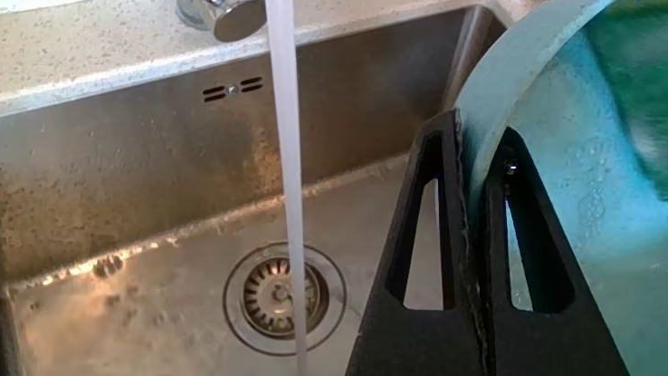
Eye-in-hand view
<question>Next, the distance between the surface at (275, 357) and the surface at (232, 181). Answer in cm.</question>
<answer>16.4cm</answer>
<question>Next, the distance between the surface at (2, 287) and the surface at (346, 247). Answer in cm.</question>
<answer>30.5cm</answer>
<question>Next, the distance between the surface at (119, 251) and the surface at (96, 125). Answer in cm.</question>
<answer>15.2cm</answer>
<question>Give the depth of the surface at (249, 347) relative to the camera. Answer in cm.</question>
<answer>55.3cm</answer>
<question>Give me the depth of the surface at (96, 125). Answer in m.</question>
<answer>0.463m</answer>
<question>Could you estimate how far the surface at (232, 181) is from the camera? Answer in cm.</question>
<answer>56.5cm</answer>
